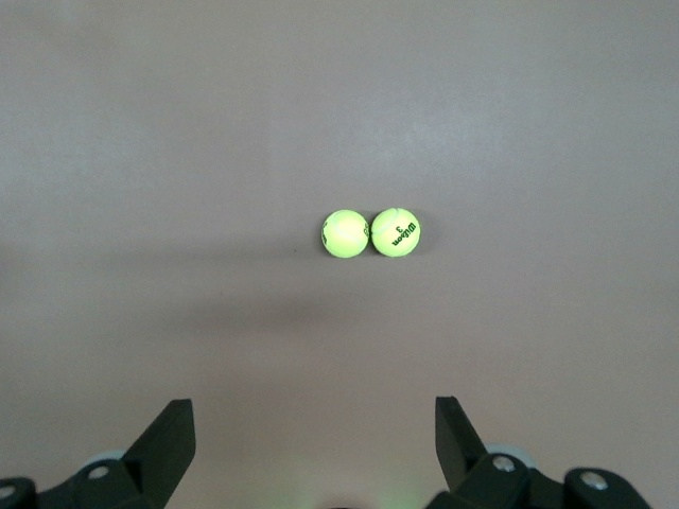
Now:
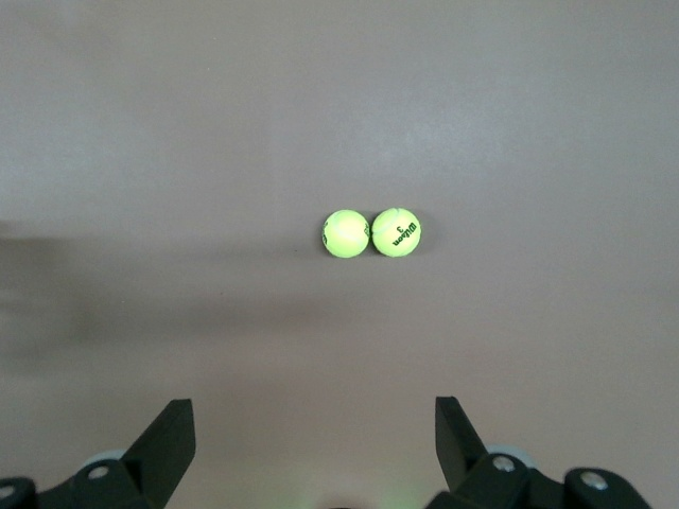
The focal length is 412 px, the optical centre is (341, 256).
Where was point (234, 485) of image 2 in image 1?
[234, 485]
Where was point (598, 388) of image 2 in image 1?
[598, 388]
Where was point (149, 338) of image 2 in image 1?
[148, 339]
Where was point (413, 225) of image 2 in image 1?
[412, 225]
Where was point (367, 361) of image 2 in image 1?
[367, 361]
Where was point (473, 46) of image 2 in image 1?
[472, 46]
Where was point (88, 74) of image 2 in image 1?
[87, 75]
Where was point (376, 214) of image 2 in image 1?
[375, 214]
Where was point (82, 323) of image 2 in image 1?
[81, 324]
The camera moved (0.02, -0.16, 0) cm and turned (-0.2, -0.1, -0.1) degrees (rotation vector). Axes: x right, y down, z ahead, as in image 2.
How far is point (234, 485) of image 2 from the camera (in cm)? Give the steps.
Match in image 1: (234, 485)
Lens distortion: small
With the camera's turn undone = (234, 485) rotated by (0.2, 0.1, 0.1) degrees = (235, 483)
Disparity in y = 483 - 485 = -2 px, too small to triangulate
Estimated depth: about 70.3 cm
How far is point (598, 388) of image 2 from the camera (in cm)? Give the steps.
Match in image 1: (598, 388)
Lens distortion: small
With the camera's turn undone = (598, 388) rotated by (0.2, 0.1, 0.1) degrees = (598, 387)
Disparity in y = 387 - 388 = -1 px, too small to triangulate
Estimated depth: about 64.8 cm
